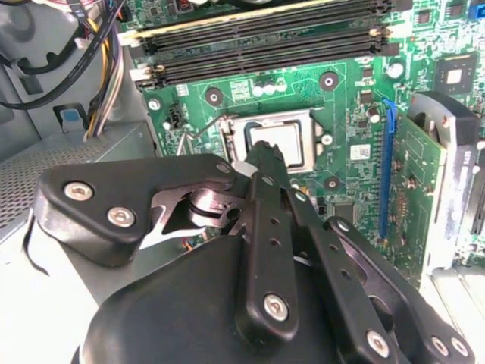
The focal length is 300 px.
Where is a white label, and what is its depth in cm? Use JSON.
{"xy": [359, 152], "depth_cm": 20.9}
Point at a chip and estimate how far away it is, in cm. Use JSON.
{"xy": [455, 70], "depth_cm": 17.4}
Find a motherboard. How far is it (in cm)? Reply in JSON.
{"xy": [319, 79], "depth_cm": 18.8}
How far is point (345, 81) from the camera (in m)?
0.187
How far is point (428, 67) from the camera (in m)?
0.176
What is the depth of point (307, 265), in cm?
9.3
